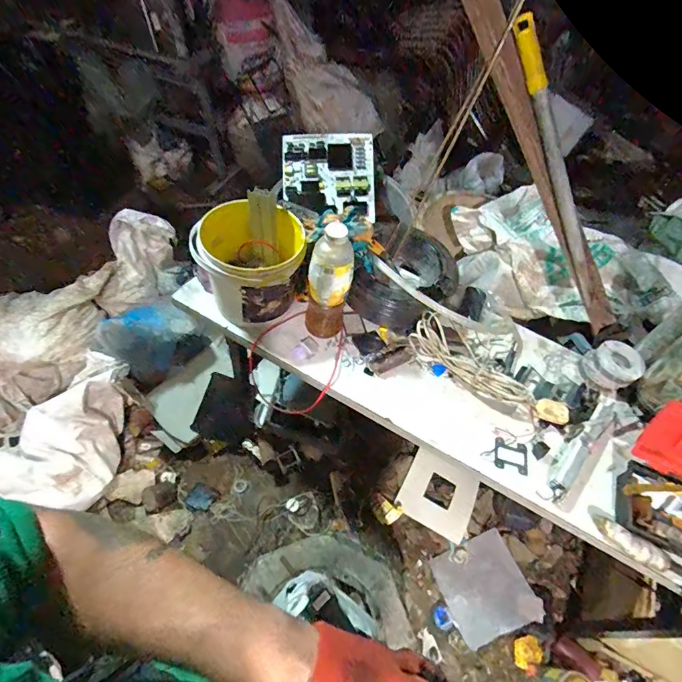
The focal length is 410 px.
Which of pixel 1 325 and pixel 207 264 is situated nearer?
pixel 207 264

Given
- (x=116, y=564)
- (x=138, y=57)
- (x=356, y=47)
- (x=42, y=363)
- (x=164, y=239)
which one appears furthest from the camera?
(x=356, y=47)

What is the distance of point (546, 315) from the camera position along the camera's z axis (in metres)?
1.178

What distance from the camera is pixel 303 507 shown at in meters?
1.312

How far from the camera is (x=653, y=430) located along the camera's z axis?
0.735 meters

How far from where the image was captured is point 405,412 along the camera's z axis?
80.0 centimetres

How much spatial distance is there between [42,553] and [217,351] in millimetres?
1089

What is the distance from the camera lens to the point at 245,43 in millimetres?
2297

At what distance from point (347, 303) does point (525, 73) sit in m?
0.523

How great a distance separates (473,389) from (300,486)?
74.6cm

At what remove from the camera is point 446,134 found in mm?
2431

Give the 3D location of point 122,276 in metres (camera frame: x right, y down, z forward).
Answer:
(-0.791, -0.232, 1.474)

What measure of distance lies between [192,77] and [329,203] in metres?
1.603

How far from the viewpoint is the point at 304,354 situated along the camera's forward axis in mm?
845

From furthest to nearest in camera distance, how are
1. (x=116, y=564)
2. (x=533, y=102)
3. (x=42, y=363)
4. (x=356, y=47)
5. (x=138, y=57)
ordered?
(x=356, y=47), (x=138, y=57), (x=42, y=363), (x=533, y=102), (x=116, y=564)

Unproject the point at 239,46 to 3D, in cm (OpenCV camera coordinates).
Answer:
(-56.9, -165.7, 229.8)

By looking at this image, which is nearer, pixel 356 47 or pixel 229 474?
pixel 229 474

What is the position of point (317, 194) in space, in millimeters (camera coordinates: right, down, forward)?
(-78, -493, 1370)

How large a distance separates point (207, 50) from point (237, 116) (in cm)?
36.3

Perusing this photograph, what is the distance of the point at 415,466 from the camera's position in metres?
1.398

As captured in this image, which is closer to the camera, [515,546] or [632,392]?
[632,392]

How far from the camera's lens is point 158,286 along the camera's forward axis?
4.956 ft

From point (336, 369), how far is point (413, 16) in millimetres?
2370
